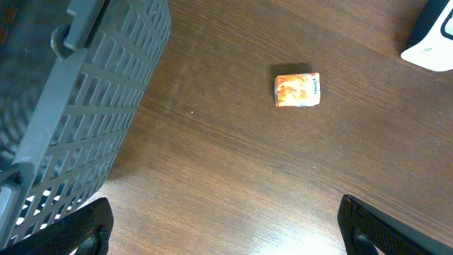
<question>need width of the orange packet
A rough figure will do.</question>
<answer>5 cm</answer>
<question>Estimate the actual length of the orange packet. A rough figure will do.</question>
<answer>8 cm</answer>
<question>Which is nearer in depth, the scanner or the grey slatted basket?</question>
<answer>the grey slatted basket</answer>
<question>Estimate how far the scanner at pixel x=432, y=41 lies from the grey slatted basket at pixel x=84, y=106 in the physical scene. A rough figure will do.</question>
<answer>50 cm</answer>
